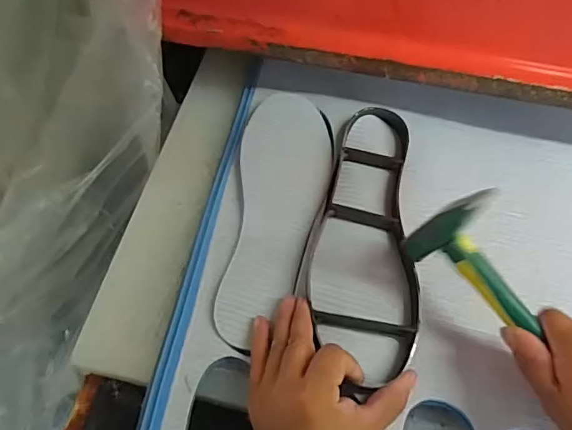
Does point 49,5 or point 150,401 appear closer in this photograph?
point 150,401

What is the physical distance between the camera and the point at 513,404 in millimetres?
387

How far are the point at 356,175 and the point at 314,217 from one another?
0.064 metres

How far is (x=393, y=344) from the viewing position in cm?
39.9

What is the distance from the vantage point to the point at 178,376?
1.278 feet

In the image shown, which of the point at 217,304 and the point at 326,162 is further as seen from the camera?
the point at 326,162

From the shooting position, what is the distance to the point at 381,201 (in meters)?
0.467

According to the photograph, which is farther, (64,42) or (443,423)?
(64,42)

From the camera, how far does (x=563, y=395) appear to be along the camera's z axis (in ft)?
1.043

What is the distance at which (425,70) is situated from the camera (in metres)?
0.477

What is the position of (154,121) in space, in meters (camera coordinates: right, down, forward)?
(-0.135, -0.096, 0.507)

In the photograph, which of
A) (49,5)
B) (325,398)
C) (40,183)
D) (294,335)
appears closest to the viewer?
(325,398)

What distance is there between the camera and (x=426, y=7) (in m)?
0.440

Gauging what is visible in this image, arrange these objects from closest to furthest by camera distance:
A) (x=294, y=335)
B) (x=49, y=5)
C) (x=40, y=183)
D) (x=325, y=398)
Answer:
1. (x=325, y=398)
2. (x=294, y=335)
3. (x=49, y=5)
4. (x=40, y=183)

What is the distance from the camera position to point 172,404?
1.242ft

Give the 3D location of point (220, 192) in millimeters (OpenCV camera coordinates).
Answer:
(-64, -22, 481)

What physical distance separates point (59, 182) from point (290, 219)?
0.244 meters

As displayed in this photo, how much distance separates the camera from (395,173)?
1.558ft

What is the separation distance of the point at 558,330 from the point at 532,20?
26.8 cm

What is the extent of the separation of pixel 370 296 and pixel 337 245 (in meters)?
0.053

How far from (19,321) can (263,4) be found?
17.76 inches

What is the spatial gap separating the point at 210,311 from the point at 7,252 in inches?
10.27

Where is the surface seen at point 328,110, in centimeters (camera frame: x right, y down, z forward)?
(4.4, -10.9, 51.8)
